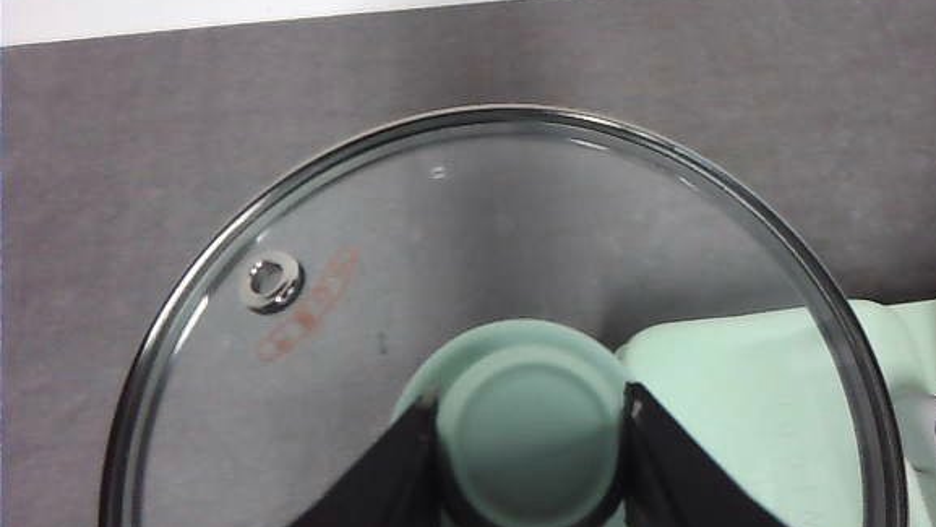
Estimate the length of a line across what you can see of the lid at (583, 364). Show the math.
Actual span ≈ 15.6 cm
Edge pixels: (135, 364), (873, 364)
Span in pixels = 873 - 135 = 738 px
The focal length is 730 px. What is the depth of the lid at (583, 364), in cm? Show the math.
Depth = focal length * actual span / span in pixels = 730 * 15.6 / 738 = 15.4 cm
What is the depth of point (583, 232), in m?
0.176
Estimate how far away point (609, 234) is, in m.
0.175
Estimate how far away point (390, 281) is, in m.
0.167
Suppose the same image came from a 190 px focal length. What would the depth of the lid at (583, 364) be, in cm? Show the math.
Depth = focal length * actual span / span in pixels = 190 * 15.6 / 738 = 4.0 cm
